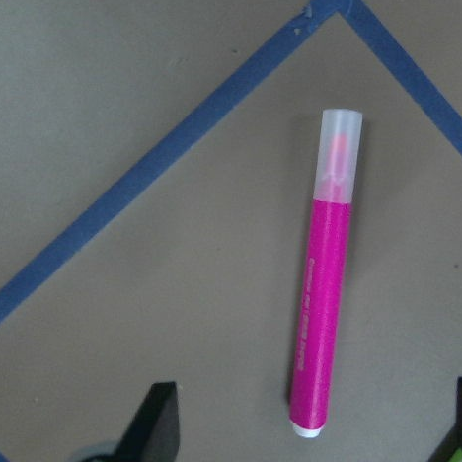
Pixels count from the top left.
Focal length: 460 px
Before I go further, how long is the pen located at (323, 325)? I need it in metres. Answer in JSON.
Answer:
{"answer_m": 0.13}
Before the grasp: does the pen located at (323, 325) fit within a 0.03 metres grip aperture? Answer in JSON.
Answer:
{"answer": true}
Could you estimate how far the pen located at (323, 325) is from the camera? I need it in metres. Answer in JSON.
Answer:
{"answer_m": 0.18}
